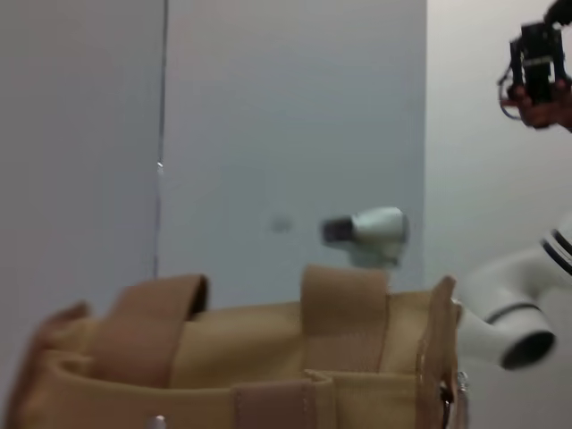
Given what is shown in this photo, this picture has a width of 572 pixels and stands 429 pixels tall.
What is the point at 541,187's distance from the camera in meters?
2.202

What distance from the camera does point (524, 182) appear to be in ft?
7.268

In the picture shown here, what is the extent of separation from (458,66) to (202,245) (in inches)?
72.32

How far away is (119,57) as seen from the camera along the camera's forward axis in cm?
78.7

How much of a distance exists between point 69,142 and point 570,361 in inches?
65.22

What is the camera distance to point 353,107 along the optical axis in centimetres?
83.2

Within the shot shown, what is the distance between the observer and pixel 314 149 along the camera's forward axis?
84.4 centimetres

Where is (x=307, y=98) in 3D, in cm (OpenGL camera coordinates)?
(4.2, 18.5, -85.0)

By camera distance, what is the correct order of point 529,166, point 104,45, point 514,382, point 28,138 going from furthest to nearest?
point 529,166, point 514,382, point 104,45, point 28,138

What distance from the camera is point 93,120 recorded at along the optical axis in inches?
29.02

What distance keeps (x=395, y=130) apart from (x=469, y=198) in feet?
5.162

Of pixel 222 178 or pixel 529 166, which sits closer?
pixel 222 178

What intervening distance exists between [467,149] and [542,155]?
0.285m

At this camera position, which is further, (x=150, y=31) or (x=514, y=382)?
(x=514, y=382)

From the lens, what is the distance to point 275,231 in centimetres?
85.1

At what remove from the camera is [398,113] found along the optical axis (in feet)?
2.675

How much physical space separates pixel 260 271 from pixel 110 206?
0.246 m

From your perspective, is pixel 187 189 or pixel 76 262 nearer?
pixel 76 262

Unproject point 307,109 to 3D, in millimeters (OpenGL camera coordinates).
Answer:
(44, 168, -849)

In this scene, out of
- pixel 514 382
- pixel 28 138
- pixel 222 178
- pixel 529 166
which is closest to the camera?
pixel 28 138

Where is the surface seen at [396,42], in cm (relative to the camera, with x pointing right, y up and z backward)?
(17.4, 26.2, -82.0)

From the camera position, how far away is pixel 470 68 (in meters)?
2.315

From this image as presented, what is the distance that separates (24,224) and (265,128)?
389 mm
